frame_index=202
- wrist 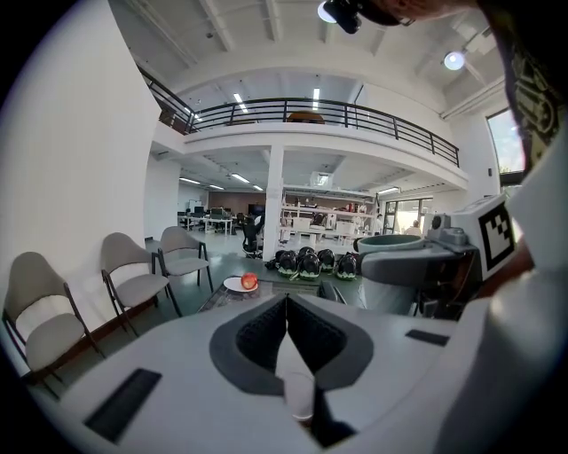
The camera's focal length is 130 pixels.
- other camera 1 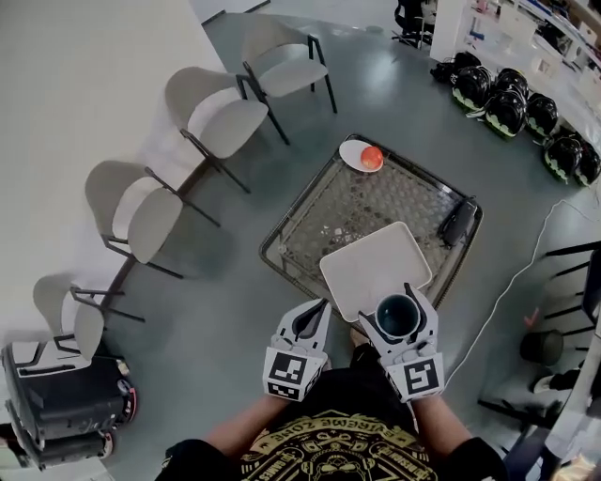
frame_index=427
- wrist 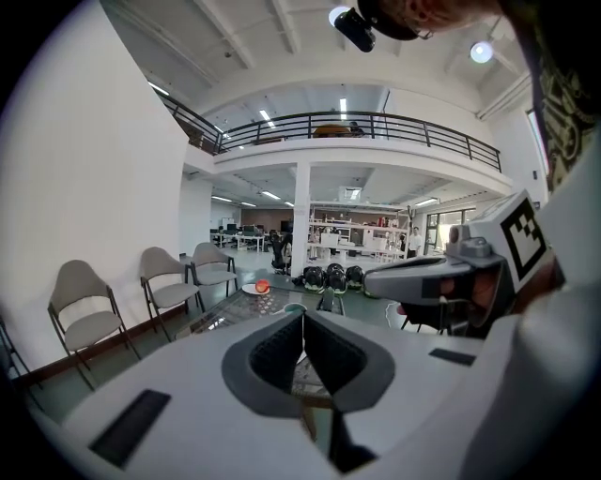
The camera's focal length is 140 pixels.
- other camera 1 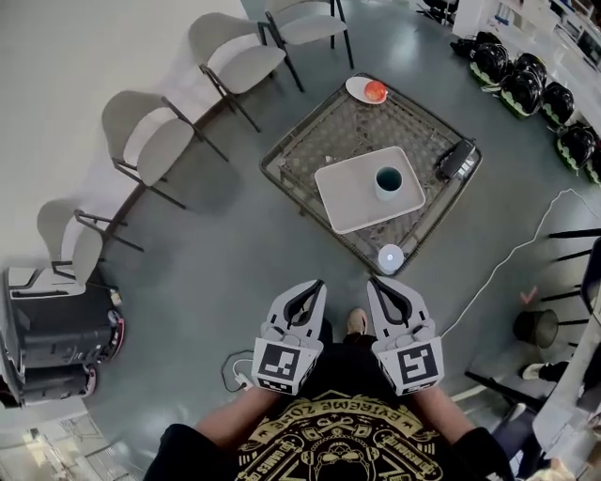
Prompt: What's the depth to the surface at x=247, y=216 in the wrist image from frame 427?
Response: Estimated at 633 centimeters.

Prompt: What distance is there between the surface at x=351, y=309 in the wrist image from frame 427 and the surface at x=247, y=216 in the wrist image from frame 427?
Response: 593 centimeters or so.

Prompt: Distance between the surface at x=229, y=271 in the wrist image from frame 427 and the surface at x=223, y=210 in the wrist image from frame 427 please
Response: It's about 508 centimeters.

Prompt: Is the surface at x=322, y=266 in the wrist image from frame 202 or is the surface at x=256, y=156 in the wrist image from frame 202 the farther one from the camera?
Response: I think the surface at x=256, y=156 in the wrist image from frame 202.

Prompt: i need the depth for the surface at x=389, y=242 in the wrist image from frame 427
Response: About 245 centimeters from the camera.

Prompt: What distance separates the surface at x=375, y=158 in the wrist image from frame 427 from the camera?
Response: Maybe 221 centimeters.

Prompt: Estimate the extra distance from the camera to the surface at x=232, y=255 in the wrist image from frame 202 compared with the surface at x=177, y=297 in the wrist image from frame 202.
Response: Close to 174 centimeters.

